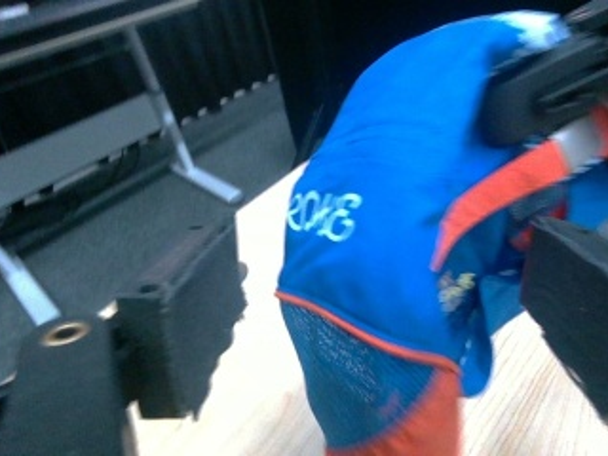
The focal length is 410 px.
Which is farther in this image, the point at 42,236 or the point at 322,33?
the point at 42,236

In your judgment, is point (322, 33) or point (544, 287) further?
point (322, 33)

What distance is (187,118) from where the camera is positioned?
92.36 inches

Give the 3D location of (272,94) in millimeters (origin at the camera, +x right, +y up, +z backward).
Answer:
(-183, 812, -2531)

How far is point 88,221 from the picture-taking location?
182.0cm

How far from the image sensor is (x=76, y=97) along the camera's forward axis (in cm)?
182.4

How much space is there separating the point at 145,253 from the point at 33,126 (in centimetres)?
73.0

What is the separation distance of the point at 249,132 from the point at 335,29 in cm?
90.7

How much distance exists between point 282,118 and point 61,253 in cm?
120.4

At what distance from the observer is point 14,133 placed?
1.710 metres

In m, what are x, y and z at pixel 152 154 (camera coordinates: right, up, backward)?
(-0.742, 0.363, -2.127)

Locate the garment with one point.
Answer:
[388,219]

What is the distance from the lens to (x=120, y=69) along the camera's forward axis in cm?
190.3

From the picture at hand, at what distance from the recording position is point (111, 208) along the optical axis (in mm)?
1867

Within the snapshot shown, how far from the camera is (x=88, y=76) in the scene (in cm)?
182.5

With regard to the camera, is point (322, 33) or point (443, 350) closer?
point (443, 350)

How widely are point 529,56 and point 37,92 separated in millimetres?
1997

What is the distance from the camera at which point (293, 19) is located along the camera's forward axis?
4.538ft
